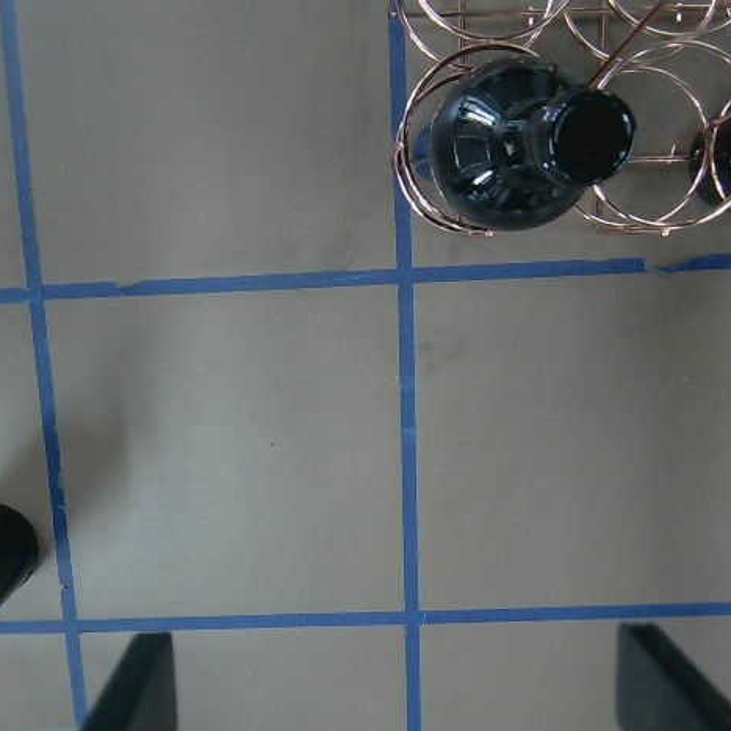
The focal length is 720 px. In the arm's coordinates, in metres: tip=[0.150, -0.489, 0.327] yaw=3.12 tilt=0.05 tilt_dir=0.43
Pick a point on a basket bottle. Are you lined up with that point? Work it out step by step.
Basket bottle: pixel (522, 141)
Going straight down, the gripper lands at: (376, 407)
Error right in the image ≈ 0.050 m
Error up in the image ≈ 0.128 m
Image right, in the arm's axes = (cos(yaw), sin(yaw)) = (cos(3.12), sin(3.12)) = (-1.000, 0.022)
Image up, in the arm's axes = (-sin(yaw), cos(yaw)) = (-0.022, -1.000)
Move = error right × image right + error up × image up = 0.050 × (-1.000, 0.022) + 0.128 × (-0.022, -1.000) = (-0.053, -0.127) m
Goal = tip + move = (0.150, -0.489) + (-0.053, -0.127) = (0.097, -0.616) m
Length of the move = √((-0.053)² + (-0.127)²) = 0.138 m
Lined up (within 0.02 m)? 0.138 ≥ 0.02, so no
